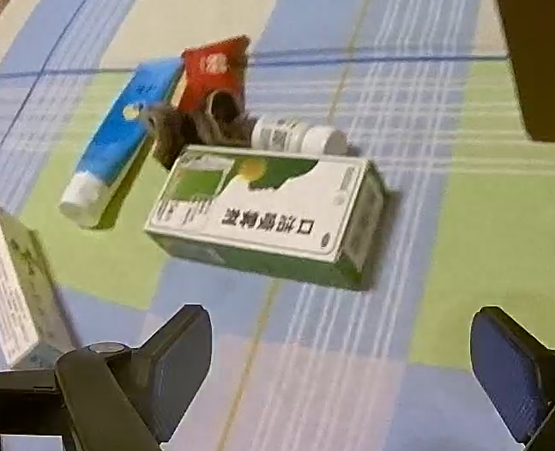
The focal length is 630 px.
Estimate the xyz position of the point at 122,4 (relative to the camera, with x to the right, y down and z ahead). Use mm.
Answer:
(-136, -185, 516)

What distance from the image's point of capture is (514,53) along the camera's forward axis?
248 mm

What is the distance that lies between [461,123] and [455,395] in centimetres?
14.2

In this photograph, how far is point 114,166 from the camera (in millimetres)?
393

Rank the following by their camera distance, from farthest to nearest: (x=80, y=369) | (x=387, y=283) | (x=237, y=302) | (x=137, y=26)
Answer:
(x=137, y=26) → (x=237, y=302) → (x=387, y=283) → (x=80, y=369)

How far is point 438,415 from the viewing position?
25.6 cm

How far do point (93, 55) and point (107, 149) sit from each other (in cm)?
13.7

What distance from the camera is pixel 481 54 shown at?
0.336m

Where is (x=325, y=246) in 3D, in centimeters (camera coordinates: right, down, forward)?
(2.1, 0.9, 28.3)

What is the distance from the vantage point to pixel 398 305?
28.9 cm

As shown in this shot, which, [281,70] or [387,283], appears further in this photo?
[281,70]

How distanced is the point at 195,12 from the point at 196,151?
17.0cm

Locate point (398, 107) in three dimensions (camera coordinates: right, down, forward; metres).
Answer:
(0.066, -0.064, 0.344)

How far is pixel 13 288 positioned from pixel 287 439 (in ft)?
0.575

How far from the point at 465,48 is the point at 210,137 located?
0.152 meters

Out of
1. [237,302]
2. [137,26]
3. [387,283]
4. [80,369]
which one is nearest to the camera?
[80,369]

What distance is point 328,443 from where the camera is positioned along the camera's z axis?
27.0 cm

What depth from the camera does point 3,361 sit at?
372mm

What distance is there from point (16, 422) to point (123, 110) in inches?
14.49

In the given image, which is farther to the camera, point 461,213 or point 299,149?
point 299,149

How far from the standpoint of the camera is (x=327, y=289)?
0.308 metres

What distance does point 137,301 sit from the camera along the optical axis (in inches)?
13.91

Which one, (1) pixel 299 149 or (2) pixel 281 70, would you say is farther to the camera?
(2) pixel 281 70
